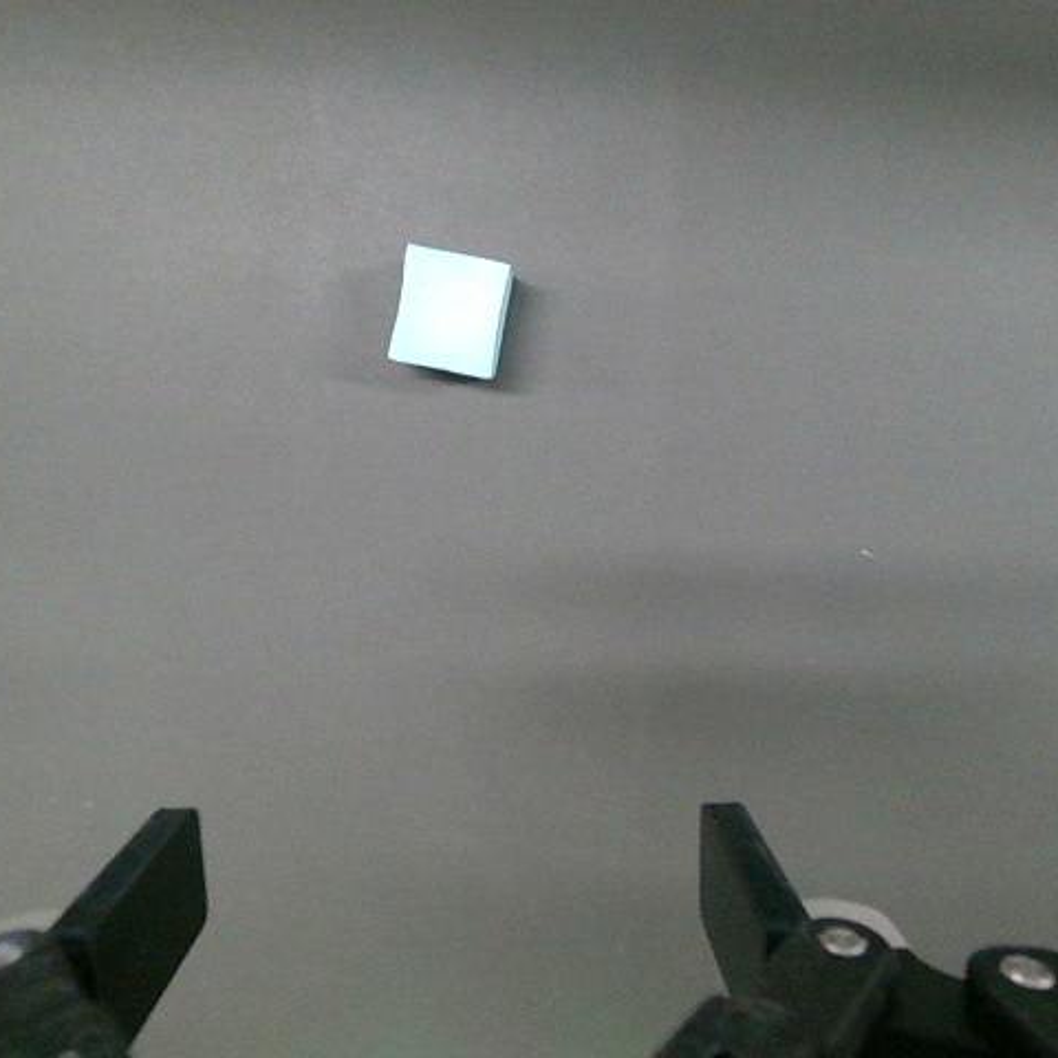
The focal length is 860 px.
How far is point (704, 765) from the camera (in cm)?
57.4
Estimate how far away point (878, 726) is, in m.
0.57
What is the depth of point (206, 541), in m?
0.55
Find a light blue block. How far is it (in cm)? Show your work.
Pixel: (455, 296)
Edges: (441, 369), (461, 254)
Apparent size = √((461 − 441)² + (369 − 254)²) = 117 px
Actual size ≈ 6.2 cm
Distance = focal length × actual size / apparent size = 860 × 6.2 / 117 = 45.6 cm
